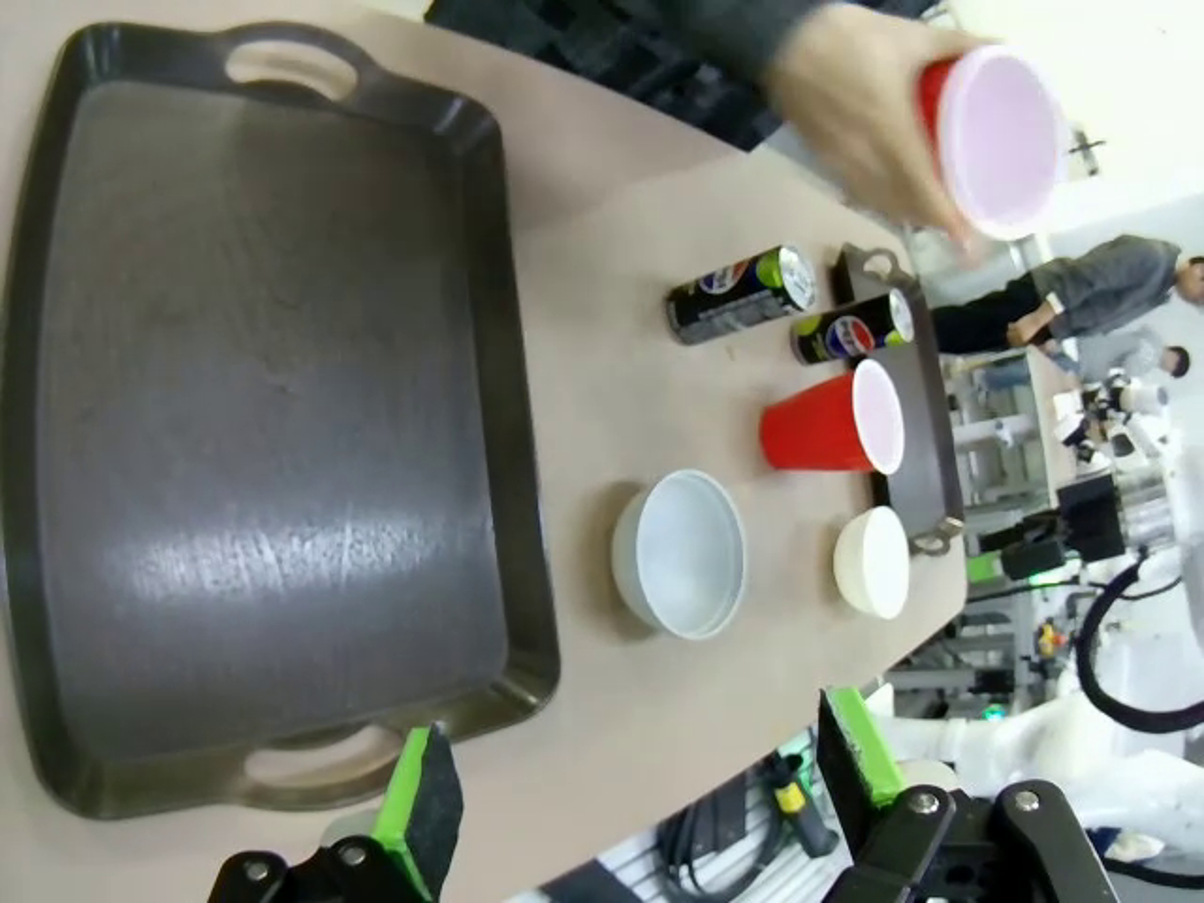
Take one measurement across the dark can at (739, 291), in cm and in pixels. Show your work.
Physical size ≈ 4.6 cm
Edges: (731, 266), (750, 325)
Apparent size = √((750 - 731)² + (325 - 266)²) = 62 px
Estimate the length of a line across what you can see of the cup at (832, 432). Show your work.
Physical size ≈ 7.6 cm
Edges: (832, 379), (832, 469)
Apparent size = 469 - 379 = 90 px
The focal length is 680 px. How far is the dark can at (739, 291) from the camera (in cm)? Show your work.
Distance from the camera = focal length · physical size / apparent size = 680 · 4.6 / 62 = 50.5 cm
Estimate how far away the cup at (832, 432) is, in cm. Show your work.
Distance from the camera = focal length · physical size / apparent size = 680 · 7.6 / 90 = 57.4 cm
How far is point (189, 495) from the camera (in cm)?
27.6
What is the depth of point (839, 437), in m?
0.537
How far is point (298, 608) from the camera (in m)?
0.306
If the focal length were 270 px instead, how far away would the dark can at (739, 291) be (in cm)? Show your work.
Distance from the camera = focal length · physical size / apparent size = 270 · 4.6 / 62 = 20.0 cm
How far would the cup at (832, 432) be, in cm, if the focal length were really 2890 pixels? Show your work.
Distance from the camera = focal length · physical size / apparent size = 2890 · 7.6 / 90 = 244.0 cm
